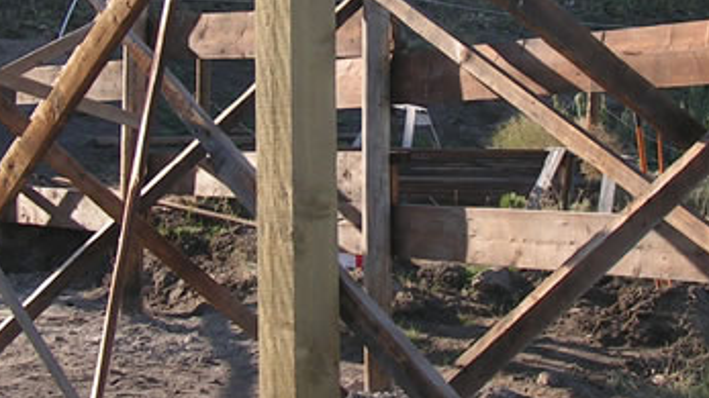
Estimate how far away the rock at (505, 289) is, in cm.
747.1
